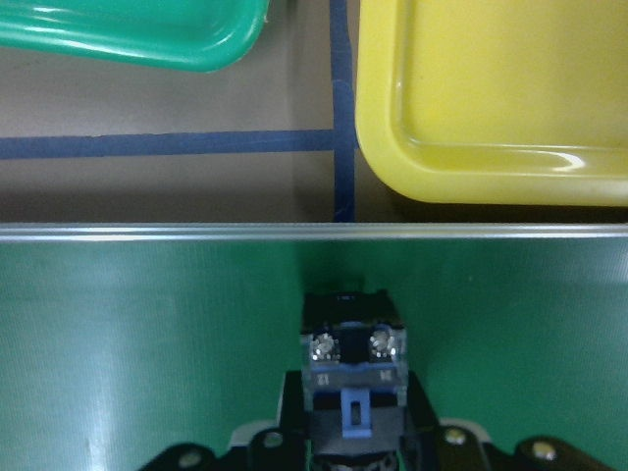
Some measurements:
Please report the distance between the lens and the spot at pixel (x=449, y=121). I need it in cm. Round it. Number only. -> 22
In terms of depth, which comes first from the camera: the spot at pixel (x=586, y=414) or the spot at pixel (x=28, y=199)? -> spot at pixel (x=586, y=414)
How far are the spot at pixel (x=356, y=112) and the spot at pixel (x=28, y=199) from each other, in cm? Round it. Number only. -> 16
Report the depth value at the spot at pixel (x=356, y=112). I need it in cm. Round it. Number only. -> 19
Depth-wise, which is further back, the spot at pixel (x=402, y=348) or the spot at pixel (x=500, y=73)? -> spot at pixel (x=500, y=73)
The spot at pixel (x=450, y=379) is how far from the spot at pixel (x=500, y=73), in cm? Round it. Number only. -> 14
